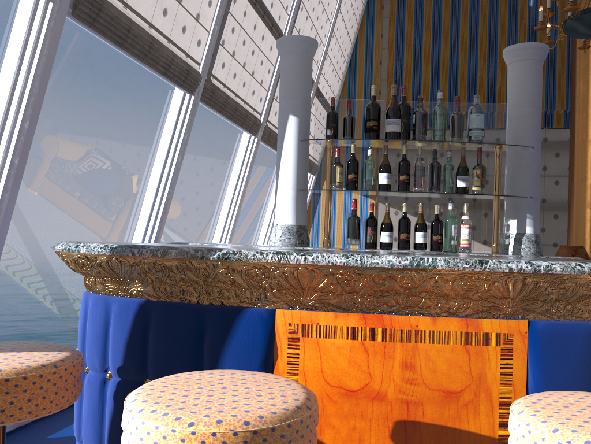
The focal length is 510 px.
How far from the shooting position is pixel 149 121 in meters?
25.3

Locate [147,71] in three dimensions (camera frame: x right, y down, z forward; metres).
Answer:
(-7.91, -7.74, 25.45)

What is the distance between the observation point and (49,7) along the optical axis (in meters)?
2.36

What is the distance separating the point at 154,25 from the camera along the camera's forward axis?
10.3 feet

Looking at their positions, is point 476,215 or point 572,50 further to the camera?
point 572,50

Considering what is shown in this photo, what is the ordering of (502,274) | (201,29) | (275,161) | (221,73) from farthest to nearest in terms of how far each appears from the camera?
(275,161) → (221,73) → (201,29) → (502,274)

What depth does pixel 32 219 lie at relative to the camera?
21779 mm

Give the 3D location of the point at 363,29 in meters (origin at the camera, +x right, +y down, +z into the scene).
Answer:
(0.90, -3.14, 8.15)

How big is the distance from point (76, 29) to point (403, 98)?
2523 cm

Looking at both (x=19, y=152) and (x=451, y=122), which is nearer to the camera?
(x=19, y=152)

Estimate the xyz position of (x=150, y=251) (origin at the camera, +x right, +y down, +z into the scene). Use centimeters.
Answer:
(-45, 7, 146)

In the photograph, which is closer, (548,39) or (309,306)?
(309,306)

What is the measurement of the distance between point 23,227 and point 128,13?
2165 centimetres

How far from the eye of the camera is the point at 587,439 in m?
0.86

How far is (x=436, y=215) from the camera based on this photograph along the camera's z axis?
8.70 ft

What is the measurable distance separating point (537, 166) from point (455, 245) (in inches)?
24.7

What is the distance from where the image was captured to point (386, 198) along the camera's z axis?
2.77 metres

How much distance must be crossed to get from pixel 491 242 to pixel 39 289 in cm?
2326

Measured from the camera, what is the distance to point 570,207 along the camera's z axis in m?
5.94

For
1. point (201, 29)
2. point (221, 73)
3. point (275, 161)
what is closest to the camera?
point (201, 29)

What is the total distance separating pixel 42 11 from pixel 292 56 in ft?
3.96

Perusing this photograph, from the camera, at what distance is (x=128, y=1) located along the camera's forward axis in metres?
2.87

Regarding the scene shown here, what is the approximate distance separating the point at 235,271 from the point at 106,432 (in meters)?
0.68
